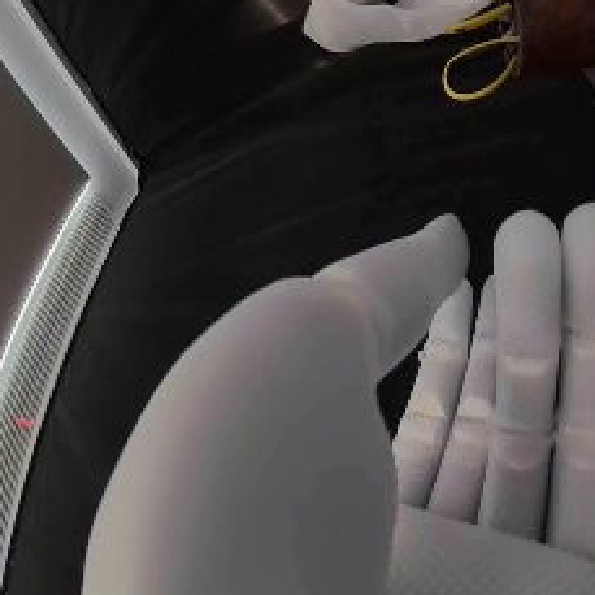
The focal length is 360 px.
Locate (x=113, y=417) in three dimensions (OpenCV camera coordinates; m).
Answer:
(-0.536, 0.261, 0.926)

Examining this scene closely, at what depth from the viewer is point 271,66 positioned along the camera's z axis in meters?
1.242

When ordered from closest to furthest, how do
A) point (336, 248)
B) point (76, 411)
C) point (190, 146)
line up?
point (336, 248) → point (76, 411) → point (190, 146)

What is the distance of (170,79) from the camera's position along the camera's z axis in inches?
52.83

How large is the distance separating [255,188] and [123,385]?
1.970ft

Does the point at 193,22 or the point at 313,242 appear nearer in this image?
the point at 313,242

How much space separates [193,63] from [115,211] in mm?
638

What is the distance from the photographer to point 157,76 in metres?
1.337

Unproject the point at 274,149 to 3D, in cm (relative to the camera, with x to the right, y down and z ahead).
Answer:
(-7.8, -37.3, 109.0)

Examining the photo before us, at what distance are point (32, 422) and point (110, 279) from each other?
1.806 ft

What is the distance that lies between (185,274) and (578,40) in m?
0.987

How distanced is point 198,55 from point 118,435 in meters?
1.113

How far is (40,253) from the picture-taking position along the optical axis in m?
1.232

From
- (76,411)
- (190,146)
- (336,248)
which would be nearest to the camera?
(336,248)

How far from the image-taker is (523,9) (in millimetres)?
230

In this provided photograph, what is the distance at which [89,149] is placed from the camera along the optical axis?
4.571ft

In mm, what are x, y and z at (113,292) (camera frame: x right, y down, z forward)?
(-711, -27, 1279)

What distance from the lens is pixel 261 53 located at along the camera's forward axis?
3.997 feet

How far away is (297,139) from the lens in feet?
3.430

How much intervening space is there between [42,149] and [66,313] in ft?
1.780

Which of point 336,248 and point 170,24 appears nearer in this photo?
point 336,248

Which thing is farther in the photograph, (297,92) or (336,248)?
(297,92)

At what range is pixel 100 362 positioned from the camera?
3.619ft
